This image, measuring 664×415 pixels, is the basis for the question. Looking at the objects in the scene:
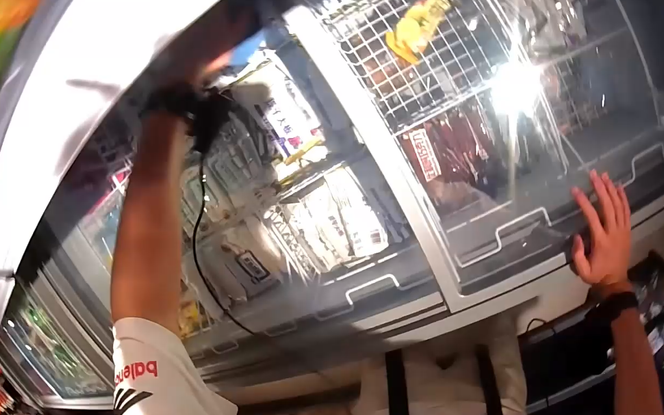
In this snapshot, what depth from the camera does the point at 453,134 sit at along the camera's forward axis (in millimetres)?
631

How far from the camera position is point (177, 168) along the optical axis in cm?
29.1

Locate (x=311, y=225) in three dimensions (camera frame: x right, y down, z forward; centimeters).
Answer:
(-4.0, 3.4, 65.2)

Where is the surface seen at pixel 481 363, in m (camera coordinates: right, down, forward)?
(0.297, 0.298, 0.552)

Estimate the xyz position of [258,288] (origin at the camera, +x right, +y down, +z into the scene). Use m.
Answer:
(-0.182, 0.198, 0.790)

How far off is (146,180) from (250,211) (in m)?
0.447

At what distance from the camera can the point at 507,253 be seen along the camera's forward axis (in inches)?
18.95

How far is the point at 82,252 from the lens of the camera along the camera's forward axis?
724 millimetres

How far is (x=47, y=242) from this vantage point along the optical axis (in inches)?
25.17

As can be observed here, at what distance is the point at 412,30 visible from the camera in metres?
0.590

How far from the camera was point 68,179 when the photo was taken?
0.818 m

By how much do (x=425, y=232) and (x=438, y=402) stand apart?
300mm

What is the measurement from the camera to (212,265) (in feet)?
2.539

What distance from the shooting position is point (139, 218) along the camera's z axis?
0.819 feet

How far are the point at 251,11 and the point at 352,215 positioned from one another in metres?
0.393
